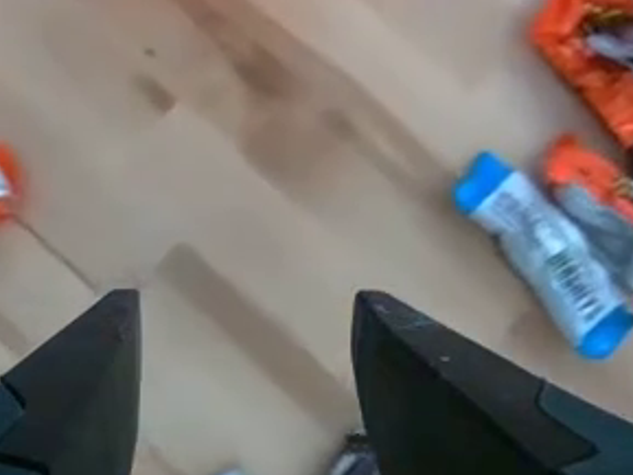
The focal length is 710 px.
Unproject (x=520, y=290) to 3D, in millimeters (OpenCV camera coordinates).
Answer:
(85, 22, 323)

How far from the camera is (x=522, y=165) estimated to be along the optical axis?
0.327m

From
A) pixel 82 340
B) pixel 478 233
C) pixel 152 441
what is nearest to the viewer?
pixel 82 340

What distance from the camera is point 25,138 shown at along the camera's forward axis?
0.300 metres

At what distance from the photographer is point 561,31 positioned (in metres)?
0.317

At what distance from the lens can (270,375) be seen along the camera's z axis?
1.007 ft

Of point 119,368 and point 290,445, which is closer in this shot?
point 119,368

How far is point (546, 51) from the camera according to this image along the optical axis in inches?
12.61

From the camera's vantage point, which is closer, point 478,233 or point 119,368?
point 119,368

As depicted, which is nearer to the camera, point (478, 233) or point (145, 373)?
point (145, 373)

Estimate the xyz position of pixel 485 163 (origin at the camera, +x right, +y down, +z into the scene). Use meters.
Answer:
(0.069, -0.032, 0.313)

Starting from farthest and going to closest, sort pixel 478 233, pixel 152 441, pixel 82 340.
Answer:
pixel 478 233, pixel 152 441, pixel 82 340

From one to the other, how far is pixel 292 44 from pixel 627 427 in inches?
10.69

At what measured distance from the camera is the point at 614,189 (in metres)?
0.315

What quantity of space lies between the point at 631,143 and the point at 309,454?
0.615 ft

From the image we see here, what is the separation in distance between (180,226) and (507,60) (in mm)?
162

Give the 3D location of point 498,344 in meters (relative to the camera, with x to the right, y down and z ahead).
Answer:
(0.075, 0.045, 0.320)

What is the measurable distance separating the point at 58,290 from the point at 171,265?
0.051 metres

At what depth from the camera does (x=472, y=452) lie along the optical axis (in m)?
0.074

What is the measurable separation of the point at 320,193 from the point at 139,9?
11.7cm

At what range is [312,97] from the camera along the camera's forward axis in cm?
31.8

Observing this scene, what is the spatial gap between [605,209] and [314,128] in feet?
0.404

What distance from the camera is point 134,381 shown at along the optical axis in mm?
96
